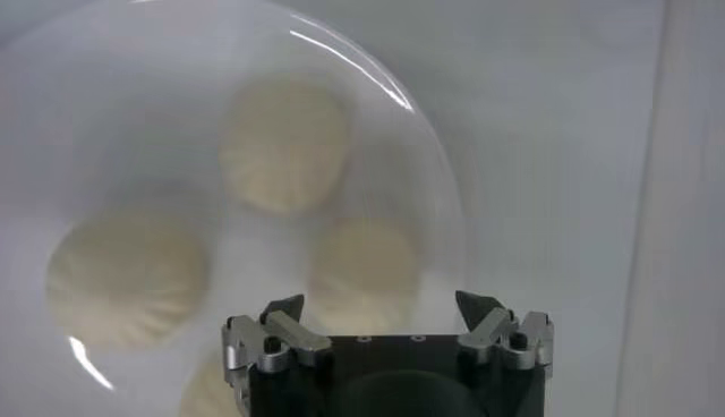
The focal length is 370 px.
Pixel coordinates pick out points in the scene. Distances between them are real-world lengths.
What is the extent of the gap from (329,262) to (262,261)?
0.147 ft

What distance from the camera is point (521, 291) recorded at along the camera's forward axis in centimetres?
30.9

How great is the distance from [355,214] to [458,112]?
11.3cm

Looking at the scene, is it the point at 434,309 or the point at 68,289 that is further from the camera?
the point at 434,309

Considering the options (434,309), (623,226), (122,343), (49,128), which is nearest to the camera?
(49,128)

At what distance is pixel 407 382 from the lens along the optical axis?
13.4cm

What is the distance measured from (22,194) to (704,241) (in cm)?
48.2

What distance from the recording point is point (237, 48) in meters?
0.23

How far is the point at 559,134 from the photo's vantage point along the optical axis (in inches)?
12.22

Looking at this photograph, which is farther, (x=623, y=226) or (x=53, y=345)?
(x=623, y=226)

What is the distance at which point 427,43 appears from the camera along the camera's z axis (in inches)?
10.84

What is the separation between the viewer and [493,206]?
29.7 centimetres

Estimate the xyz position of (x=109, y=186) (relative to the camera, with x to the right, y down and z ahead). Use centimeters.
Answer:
(-15.3, -1.7, 22.0)

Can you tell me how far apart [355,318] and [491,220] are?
13.2cm

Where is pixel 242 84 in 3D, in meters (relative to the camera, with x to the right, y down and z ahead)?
(-0.077, -0.082, 0.233)

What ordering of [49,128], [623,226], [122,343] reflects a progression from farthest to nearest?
[623,226]
[122,343]
[49,128]

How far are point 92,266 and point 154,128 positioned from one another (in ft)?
0.30

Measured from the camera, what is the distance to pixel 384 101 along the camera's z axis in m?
0.25

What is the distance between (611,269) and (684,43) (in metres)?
0.21

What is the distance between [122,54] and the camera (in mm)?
209

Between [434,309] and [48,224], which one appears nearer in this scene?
[48,224]

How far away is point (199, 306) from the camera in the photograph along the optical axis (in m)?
0.24

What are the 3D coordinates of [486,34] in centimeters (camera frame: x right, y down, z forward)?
(9.4, -14.0, 28.8)
